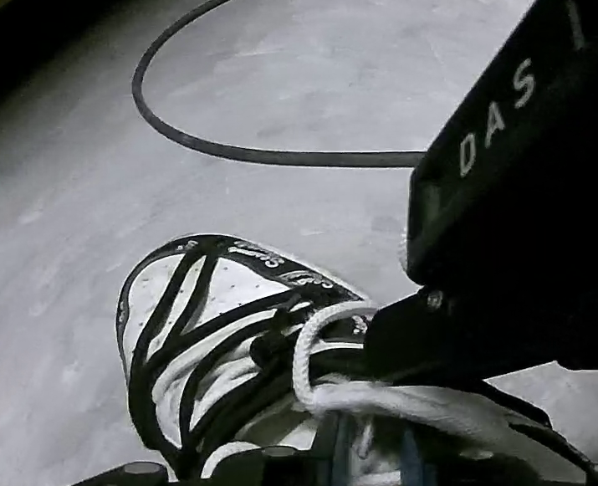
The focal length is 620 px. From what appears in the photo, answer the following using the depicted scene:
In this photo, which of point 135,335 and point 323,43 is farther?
point 323,43

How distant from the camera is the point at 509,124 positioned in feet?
0.221

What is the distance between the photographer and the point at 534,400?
0.237m

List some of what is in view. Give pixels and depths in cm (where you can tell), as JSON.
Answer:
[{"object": "white shoe", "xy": [219, 299], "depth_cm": 24.9}, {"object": "black cable", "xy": [176, 133]}]

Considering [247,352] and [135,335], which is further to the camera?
[135,335]

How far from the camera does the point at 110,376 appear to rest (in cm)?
31.8

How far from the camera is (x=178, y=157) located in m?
0.409

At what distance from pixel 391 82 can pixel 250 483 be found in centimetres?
33.5

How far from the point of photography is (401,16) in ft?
1.418

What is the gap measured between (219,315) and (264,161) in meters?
0.158

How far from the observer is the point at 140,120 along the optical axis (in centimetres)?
45.6

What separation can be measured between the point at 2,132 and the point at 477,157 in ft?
1.828

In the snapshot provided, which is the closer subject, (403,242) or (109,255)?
(403,242)

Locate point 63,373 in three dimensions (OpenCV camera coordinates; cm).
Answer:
(-13.6, 7.2, 33.1)

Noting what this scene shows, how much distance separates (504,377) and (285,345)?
109 millimetres

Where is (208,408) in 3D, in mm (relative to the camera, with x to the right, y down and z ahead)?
(-29, 52, 190)

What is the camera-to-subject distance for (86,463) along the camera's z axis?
0.951ft

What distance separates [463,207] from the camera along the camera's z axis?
0.080 meters
